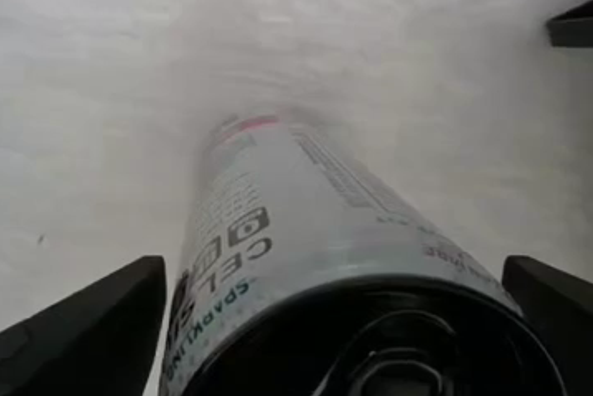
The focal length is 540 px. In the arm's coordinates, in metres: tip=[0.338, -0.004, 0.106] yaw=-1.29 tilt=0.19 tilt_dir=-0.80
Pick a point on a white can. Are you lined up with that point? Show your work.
White can: pixel (254, 328)
Where the gripper would land: (329, 277)
Offset right in the image ≈ -0.020 m
Offset up in the image ≈ 0.011 m (as if seen from straight overhead; perspective puts the point's pixel below the landing spot)
Image right, in the arm's axes = (cos(yaw), sin(yaw)) = (cos(-1.29), sin(-1.29)) = (0.277, -0.961)
Image up, in the arm's axes = (-sin(yaw), cos(yaw)) = (0.961, 0.277)
Move = offset right · image right + offset up · image up = -0.020 · (0.277, -0.961) + 0.011 · (0.961, 0.277) = (0.005, 0.022) m
New position = tip + move = (0.338, -0.004) + (0.005, 0.022) = (0.343, 0.018) m
Distance to move = √(0.005² + 0.022²) = 0.023 m
Lined up (within 0.02 m)? 0.023 ≥ 0.02, so no
